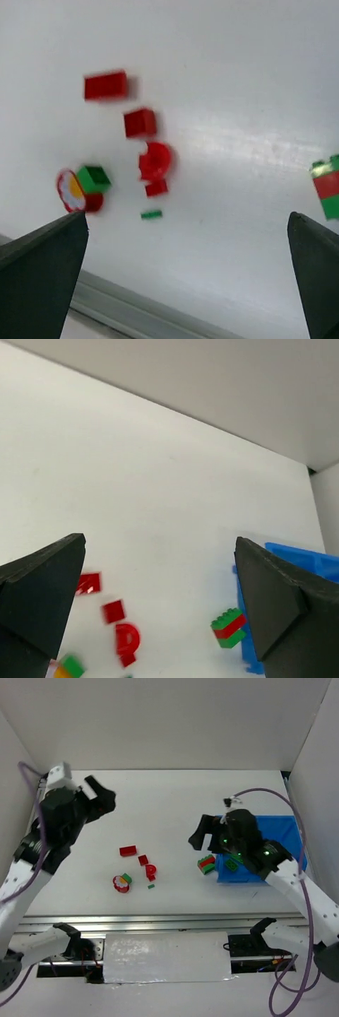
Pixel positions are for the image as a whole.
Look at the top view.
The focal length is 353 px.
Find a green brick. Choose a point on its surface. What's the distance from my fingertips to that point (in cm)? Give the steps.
Where the fingertips would meet: pixel (186, 221), depth ≈ 14.9 cm
Green brick: pixel (92, 179), depth ≈ 43.2 cm
Forward = object depth - fingertip depth = 43.2 - 14.9 = 28.3 cm
Right of the fingertips ≈ -12.6 cm
Down from the fingertips ≈ -1.5 cm
Straight-line distance = √(forward² + right² + down²) = √(28.3² + (-12.6)² + (-1.5)²) = 31.0 cm
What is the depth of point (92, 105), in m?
0.47
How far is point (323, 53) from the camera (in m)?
0.34
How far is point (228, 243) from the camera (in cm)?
37.8
